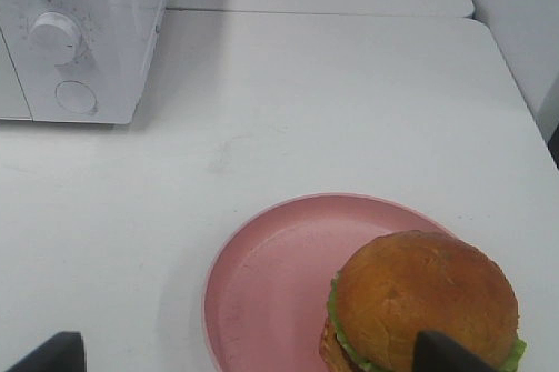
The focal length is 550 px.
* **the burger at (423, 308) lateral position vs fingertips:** right 96 mm
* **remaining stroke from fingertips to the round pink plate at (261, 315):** 252 mm
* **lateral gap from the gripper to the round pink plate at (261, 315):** right 13 mm
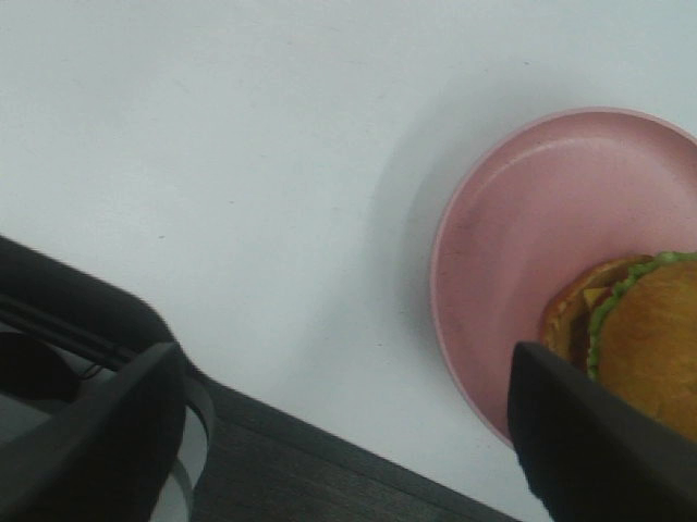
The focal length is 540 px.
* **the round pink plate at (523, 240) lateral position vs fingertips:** right 108 mm
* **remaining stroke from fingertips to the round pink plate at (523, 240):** 201 mm
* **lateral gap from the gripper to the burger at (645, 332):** right 137 mm
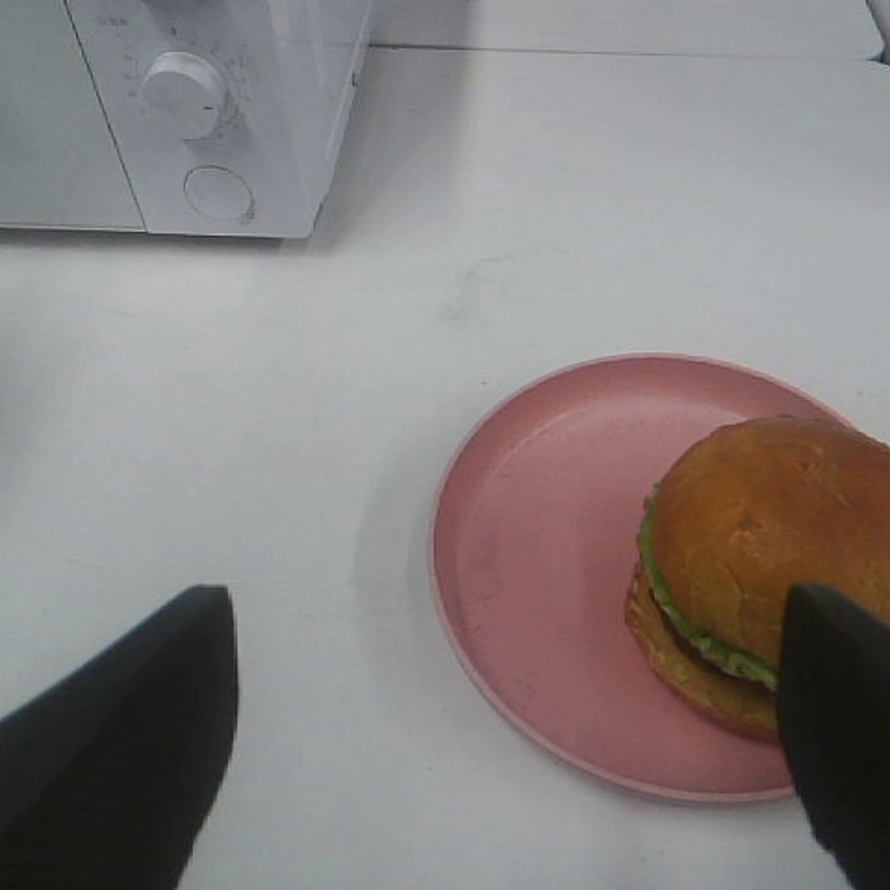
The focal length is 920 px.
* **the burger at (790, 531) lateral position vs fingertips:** right 94 mm
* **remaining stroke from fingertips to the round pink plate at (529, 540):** 259 mm
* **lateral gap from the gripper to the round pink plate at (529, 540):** right 14 mm
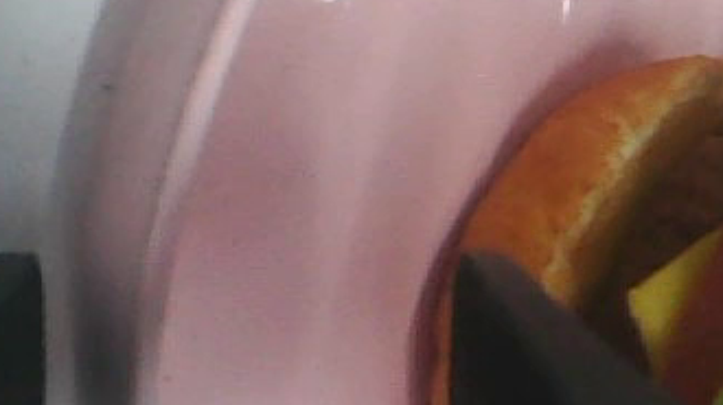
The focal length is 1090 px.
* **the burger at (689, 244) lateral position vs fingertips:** right 66 mm
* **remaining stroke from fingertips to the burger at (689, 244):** 39 mm
